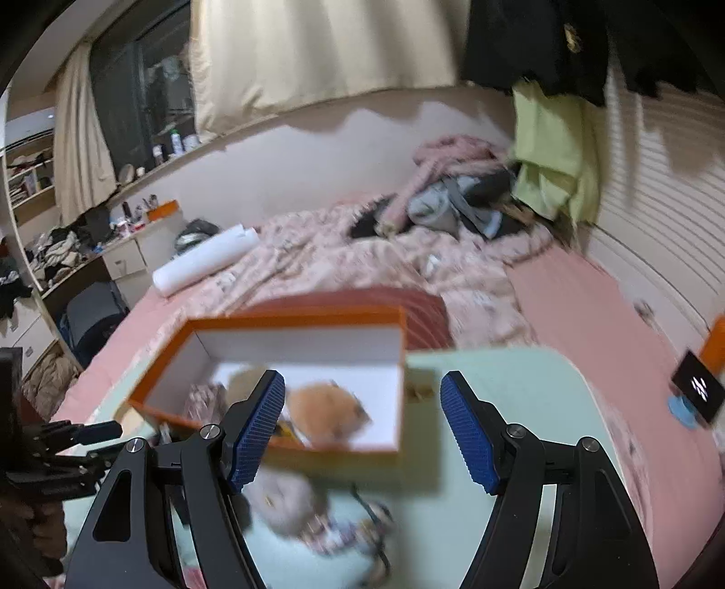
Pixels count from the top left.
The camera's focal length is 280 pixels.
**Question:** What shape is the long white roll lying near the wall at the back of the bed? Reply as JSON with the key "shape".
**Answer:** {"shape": "cylinder"}

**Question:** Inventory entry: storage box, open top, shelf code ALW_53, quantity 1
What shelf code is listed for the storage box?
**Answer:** The shelf code listed for the storage box is ALW_53.

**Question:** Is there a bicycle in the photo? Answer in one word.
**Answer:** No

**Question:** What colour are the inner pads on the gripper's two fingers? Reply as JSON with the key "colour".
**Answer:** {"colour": "blue"}

**Question:** Camera distance of the blurred grey pompom at (x=285, y=498) in m? Leave out the unit.
**Answer:** 0.142

